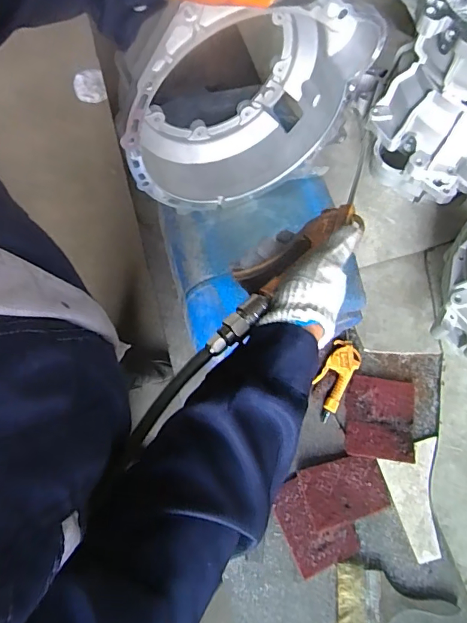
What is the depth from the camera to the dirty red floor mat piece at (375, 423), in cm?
86.9
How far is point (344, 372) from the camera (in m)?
0.874
